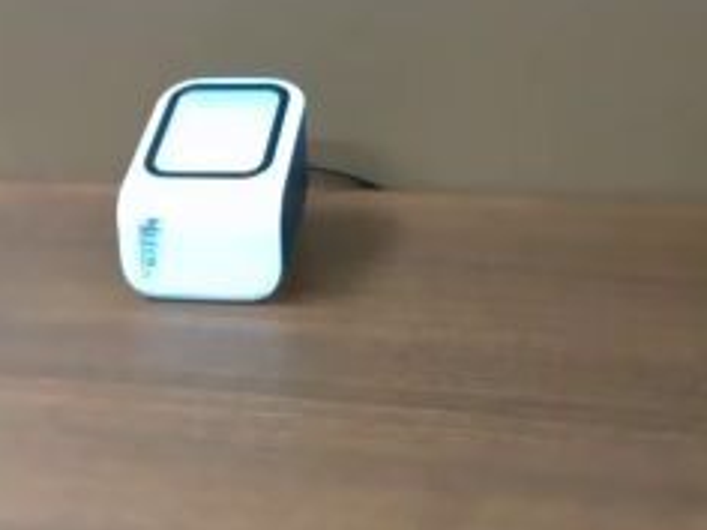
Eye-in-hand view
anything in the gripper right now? Nothing visible
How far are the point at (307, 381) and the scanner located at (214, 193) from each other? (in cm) Close to 11.6 centimetres.
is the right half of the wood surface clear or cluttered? Clear
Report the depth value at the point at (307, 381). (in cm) Maybe 45.7 centimetres.
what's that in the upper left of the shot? A white, rounded box-shaped device with a dark-framed square panel, possibly a scanner.
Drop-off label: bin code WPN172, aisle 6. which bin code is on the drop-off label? The bin code is WPN172.
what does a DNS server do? It translates domain names into IP addresses.
